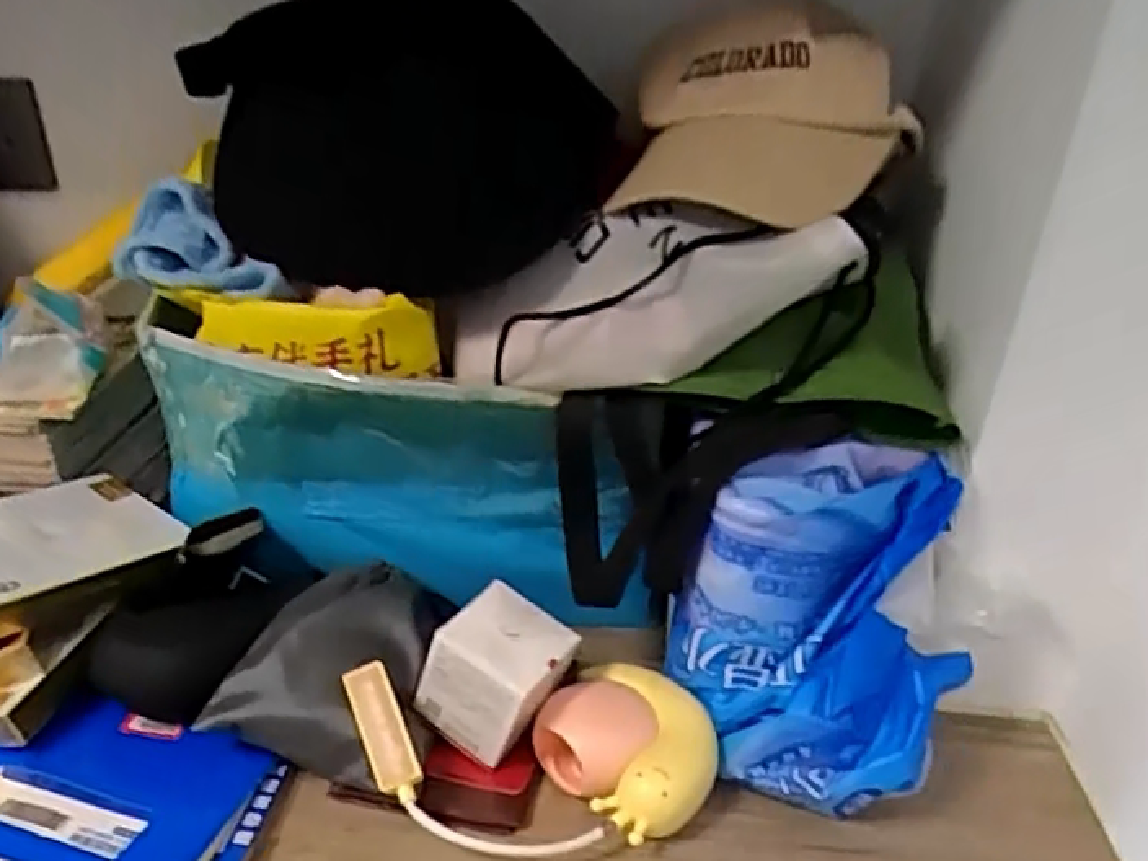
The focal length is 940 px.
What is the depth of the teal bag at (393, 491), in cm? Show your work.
Endpoints: (169, 487), (643, 582)
Physical size ≈ 34.0 cm
Size in the image = √((643 − 169)² + (582 − 487)²) = 483 px
Distance from the camera = focal length × physical size ÷ size in the image = 940 × 34.0 ÷ 483 = 66.2 cm
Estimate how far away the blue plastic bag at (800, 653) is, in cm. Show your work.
Endpoints: (829, 444), (829, 817)
Physical size ≈ 22.0 cm
Size in the image = 817 − 444 = 373 px
Distance from the camera = focal length × physical size ÷ size in the image = 940 × 22.0 ÷ 373 = 55.4 cm
